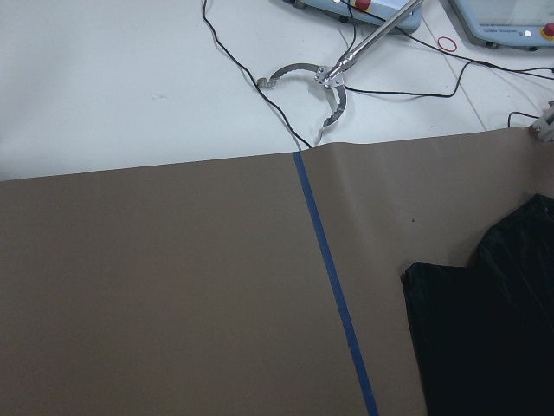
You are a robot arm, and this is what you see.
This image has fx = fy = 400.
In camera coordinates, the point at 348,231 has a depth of 0.47 m.
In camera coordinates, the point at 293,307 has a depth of 0.41 m.
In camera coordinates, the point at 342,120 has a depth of 0.68 m.
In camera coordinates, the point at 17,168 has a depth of 0.54 m.
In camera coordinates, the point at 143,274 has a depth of 0.41 m.
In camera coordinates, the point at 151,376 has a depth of 0.36 m.
